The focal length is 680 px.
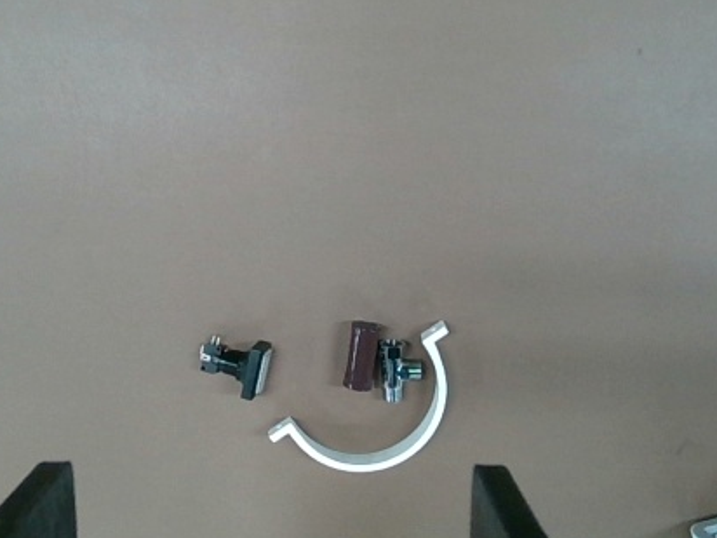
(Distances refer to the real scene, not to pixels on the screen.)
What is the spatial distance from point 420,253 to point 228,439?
261 millimetres

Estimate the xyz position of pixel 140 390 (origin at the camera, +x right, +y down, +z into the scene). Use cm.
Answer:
(-21.4, 11.9, 65.1)

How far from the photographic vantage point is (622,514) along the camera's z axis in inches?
27.37

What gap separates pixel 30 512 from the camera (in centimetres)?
12.7

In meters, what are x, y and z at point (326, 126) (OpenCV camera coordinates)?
(-0.030, -0.132, 0.618)

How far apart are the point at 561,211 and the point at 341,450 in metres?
0.31

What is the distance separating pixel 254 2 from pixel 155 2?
3.55 inches

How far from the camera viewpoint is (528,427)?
0.68 meters

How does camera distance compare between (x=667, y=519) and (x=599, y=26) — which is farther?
(x=667, y=519)

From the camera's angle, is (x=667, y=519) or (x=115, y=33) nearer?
(x=115, y=33)

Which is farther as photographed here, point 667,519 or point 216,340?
point 667,519

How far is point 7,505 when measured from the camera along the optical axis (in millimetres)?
127

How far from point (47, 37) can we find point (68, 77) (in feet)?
0.13

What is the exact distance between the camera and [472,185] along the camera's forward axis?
2.081ft

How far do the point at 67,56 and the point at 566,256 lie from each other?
1.644ft

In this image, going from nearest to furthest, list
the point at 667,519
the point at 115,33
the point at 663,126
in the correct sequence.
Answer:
the point at 115,33
the point at 663,126
the point at 667,519

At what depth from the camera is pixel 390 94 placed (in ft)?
2.02

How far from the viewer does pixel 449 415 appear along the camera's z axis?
669mm

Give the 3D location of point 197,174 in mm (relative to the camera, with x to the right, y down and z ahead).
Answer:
(-151, -88, 620)

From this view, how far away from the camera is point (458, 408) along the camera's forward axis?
26.33 inches

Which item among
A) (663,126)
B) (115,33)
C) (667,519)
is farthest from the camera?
(667,519)

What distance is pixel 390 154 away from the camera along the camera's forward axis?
62.5 centimetres

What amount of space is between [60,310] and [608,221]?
20.81 inches
